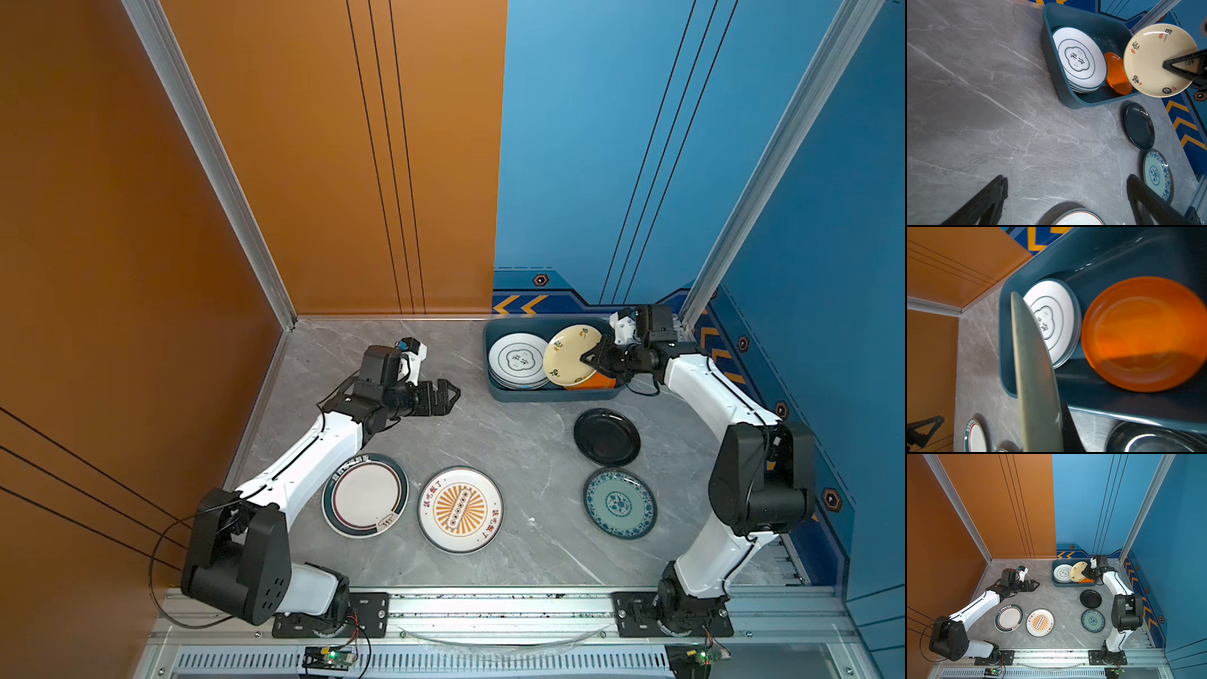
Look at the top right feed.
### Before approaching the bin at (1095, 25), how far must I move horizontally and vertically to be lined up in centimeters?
right by 10, up by 13

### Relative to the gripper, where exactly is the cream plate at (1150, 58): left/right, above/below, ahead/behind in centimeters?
right by 20, up by 6, forward by 25

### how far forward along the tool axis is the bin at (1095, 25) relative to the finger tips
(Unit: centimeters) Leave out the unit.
41

